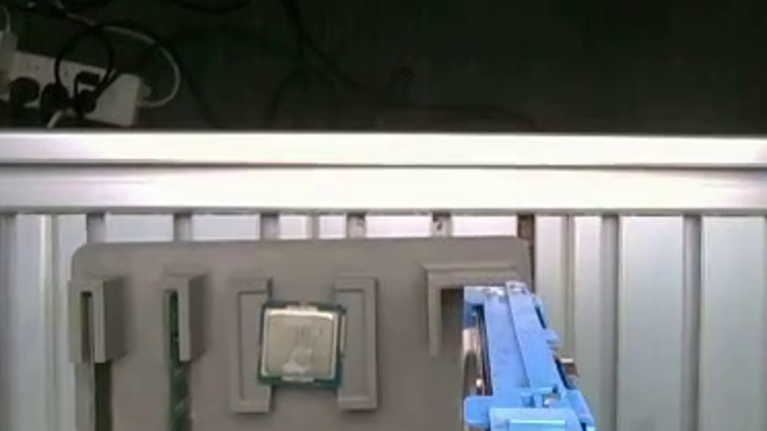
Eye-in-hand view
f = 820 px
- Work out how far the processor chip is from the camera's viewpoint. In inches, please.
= 14.0
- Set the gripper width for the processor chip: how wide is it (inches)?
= 1.3
